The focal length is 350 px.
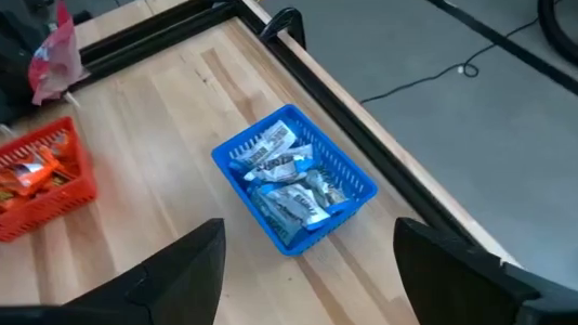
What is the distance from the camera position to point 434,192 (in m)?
0.38

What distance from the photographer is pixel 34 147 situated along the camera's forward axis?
44.4 cm

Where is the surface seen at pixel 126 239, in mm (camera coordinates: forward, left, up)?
(408, 193, -92)

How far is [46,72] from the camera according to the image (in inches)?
8.83

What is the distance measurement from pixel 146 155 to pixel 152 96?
0.11 meters

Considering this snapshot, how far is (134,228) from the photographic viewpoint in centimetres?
41.6

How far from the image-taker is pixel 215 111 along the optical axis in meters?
0.51

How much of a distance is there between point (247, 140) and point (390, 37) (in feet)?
5.43

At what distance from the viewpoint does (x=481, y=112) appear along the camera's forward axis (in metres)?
1.51

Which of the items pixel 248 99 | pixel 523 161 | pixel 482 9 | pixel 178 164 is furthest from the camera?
pixel 482 9

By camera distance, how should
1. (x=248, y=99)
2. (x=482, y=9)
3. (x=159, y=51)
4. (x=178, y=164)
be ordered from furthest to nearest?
(x=482, y=9) → (x=159, y=51) → (x=248, y=99) → (x=178, y=164)

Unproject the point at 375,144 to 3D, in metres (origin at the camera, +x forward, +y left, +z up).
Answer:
(0.427, -0.104, 0.021)

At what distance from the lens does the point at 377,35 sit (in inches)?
73.14

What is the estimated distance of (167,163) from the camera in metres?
0.47

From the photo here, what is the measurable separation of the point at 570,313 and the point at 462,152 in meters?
1.51

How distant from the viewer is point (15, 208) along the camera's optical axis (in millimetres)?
392

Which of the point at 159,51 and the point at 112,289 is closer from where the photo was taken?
the point at 112,289

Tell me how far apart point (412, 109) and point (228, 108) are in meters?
1.24

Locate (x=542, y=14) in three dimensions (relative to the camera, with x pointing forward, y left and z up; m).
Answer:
(1.695, -1.204, 0.701)

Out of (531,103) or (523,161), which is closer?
(523,161)

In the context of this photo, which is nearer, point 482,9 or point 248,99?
point 248,99

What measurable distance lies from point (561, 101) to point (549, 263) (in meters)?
0.75

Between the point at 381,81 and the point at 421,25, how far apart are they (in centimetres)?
46.2
